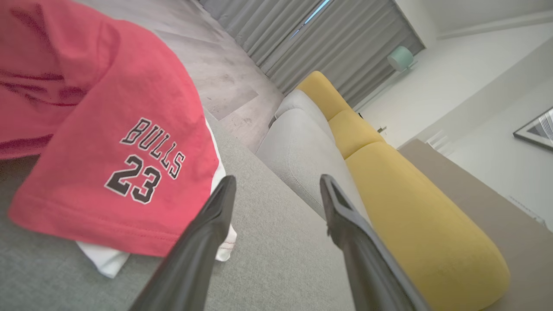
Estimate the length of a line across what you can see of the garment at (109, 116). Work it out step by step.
Real span ≈ 15.3 cm
Edge pixels: (109, 18), (109, 247)
Apparent span = 247 − 18 = 229 px
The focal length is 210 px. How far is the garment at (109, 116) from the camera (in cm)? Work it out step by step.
Distance = focal length × real span ÷ apparent span = 210 × 15.3 ÷ 229 = 14.0 cm
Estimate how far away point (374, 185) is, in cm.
121.8
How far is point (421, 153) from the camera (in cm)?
161.2
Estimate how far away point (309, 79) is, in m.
2.68
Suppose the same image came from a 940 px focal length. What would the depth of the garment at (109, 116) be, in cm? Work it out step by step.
Distance = focal length × real span ÷ apparent span = 940 × 15.3 ÷ 229 = 62.8 cm
